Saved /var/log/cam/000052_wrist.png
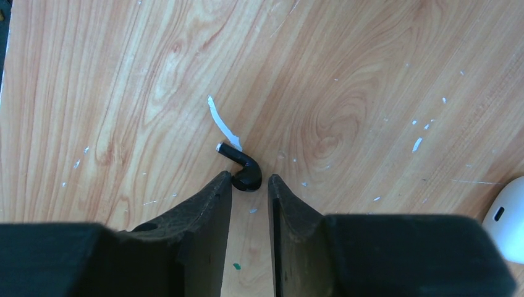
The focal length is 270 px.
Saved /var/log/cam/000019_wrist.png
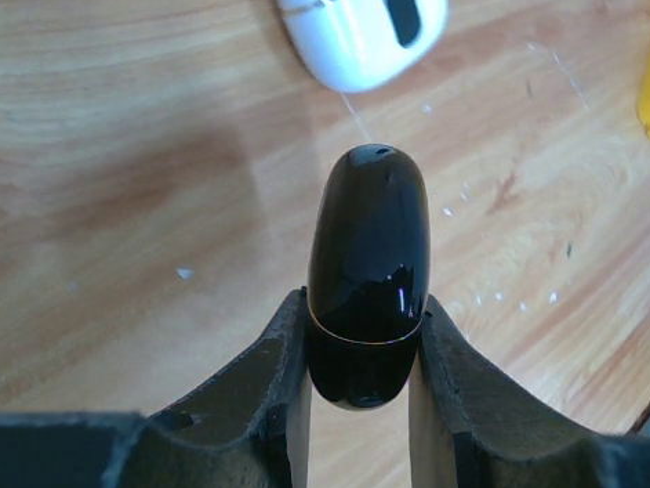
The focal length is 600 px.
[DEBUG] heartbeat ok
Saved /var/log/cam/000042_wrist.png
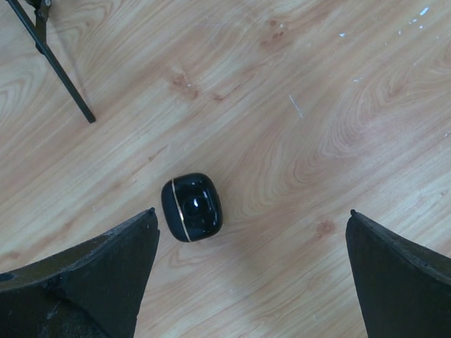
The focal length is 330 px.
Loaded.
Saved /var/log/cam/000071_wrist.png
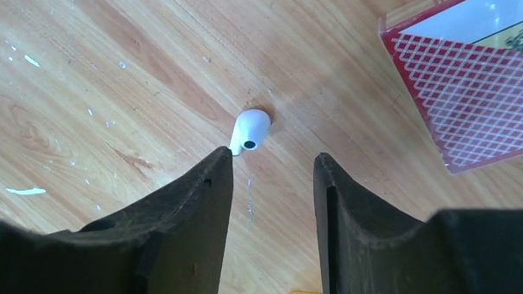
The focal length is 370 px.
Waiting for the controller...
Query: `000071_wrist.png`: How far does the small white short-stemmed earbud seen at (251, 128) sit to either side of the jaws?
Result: Left 1.0 centimeters.
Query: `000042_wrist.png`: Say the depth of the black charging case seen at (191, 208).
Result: 25.5 centimeters.
